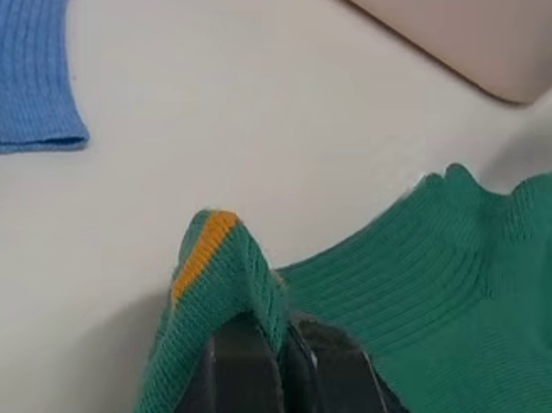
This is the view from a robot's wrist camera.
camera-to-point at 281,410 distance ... 67 mm
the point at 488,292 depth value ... 201 mm
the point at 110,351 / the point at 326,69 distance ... 197 mm
